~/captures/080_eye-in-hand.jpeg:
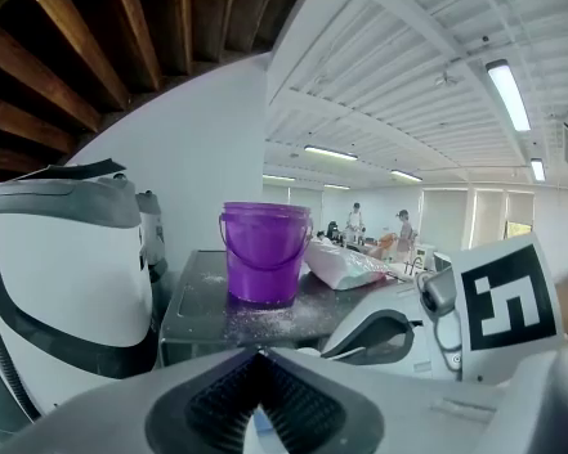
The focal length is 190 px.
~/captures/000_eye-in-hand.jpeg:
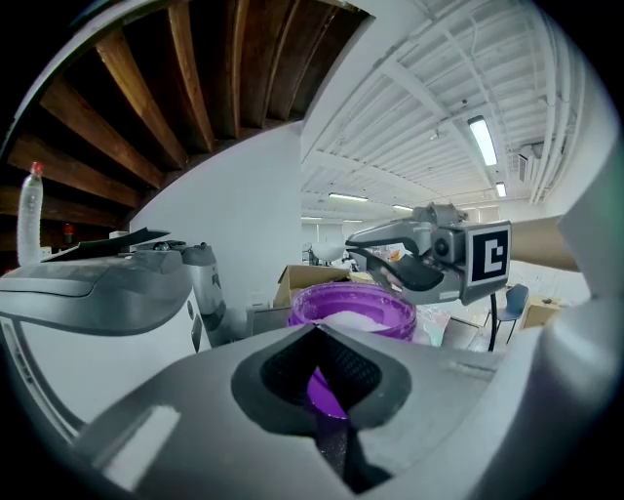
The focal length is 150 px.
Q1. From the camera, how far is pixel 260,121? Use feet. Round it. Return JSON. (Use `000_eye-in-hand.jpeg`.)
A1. {"value_ft": 3}

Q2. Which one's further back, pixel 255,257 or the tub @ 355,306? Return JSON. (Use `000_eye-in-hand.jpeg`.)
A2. {"value": "pixel 255,257"}

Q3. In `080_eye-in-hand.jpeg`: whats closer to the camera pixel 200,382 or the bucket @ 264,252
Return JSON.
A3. {"value": "pixel 200,382"}

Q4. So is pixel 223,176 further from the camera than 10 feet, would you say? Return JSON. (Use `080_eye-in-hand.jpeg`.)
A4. {"value": false}

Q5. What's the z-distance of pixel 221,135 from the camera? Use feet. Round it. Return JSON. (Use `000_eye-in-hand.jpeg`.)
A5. {"value_ft": 3}

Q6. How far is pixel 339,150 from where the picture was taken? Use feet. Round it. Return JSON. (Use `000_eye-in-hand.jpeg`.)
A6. {"value_ft": 7}

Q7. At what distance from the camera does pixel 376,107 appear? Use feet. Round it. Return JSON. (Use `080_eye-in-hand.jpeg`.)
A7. {"value_ft": 8}

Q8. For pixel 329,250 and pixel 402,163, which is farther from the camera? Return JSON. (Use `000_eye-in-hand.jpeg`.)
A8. {"value": "pixel 402,163"}

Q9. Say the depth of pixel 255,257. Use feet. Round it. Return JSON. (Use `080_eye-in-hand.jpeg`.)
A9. {"value_ft": 1}

